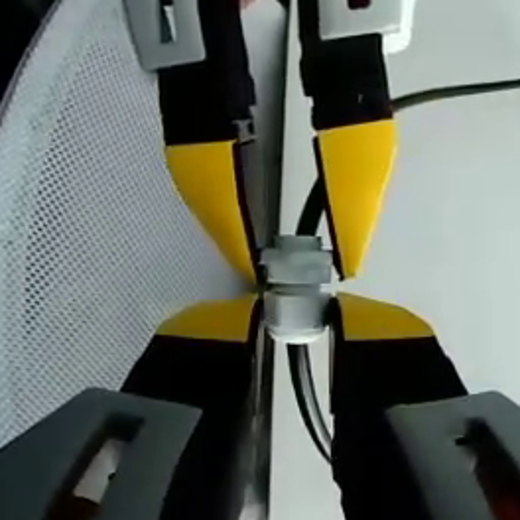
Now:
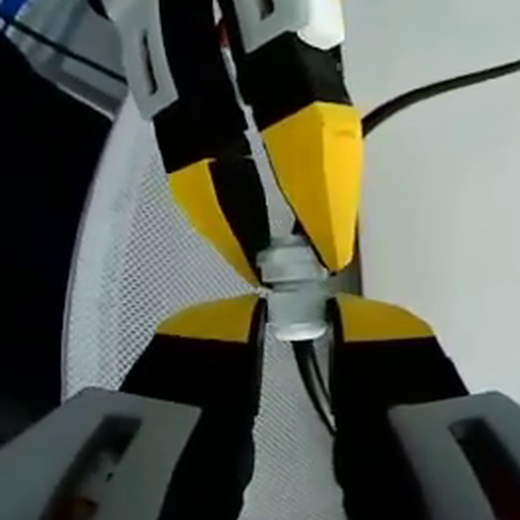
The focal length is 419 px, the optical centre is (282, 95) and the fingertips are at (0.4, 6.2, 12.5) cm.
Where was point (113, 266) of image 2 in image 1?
[24, 196]
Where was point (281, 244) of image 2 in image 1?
[295, 246]
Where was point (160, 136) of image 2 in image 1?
[163, 96]
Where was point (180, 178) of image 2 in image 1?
[184, 152]
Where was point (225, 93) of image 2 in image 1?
[238, 58]
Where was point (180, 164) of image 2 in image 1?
[190, 138]
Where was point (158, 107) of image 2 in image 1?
[172, 61]
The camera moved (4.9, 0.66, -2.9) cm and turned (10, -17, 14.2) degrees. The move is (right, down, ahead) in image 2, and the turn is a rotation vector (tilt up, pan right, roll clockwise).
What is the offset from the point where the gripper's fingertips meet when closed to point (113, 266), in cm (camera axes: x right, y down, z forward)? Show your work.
Match in image 1: (24, 196)
Lens distortion: too large to triangulate
Depth by eye: about 24.1 cm
Right of the camera: about -11.1 cm
Down from the camera: about 11.2 cm
From the fingertips = (right, down, depth) - fingertips = (-11.1, 11.2, 24.1) - (0.4, 6.2, 12.5) = (-11.5, 5.0, 11.6) cm
Between the fingers? no
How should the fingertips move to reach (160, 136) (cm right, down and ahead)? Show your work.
Match in image 1: (163, 96)
Lens distortion: small
Without the rotation = (163, 96) rotated by (-10, 17, -14.2) degrees = (301, 182)
Parallax in x = 301 - 160 = 141 px
Pixels from centre = 301 - 282 = 19 px
Depth = (focal length * move right - pixels from centre * move ahead) / parallax = (419 * 4.9 - 19 * (-2.9)) / 141 = (2053.1 - (-55.1)) / 141 = 2108.2 / 141 = 15.0 cm
Right of the camera: about -4.5 cm
Down from the camera: about 1.6 cm
From the fingertips = (right, down, depth) - fingertips = (-4.5, 1.6, 15.0) - (0.4, 6.2, 12.5) = (-4.9, -4.6, 2.5) cm
Between the fingers? no
